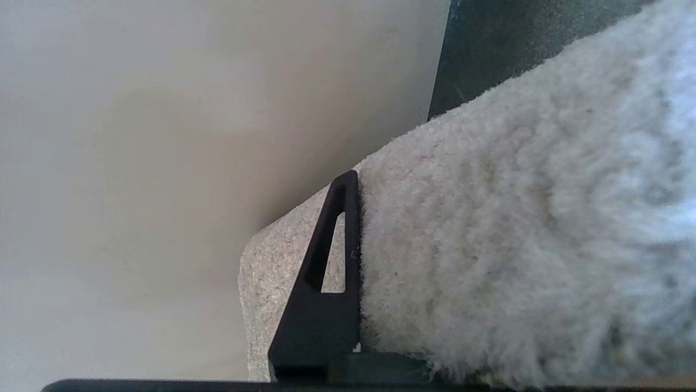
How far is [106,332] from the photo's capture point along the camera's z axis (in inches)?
8.46

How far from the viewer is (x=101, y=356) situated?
226 mm

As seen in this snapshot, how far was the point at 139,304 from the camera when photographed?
0.211 metres

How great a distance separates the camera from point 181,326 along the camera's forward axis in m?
0.240

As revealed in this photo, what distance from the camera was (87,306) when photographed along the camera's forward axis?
19.7 cm

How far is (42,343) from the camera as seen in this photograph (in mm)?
204

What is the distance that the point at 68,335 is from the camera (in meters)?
0.205

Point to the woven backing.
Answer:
[266,283]
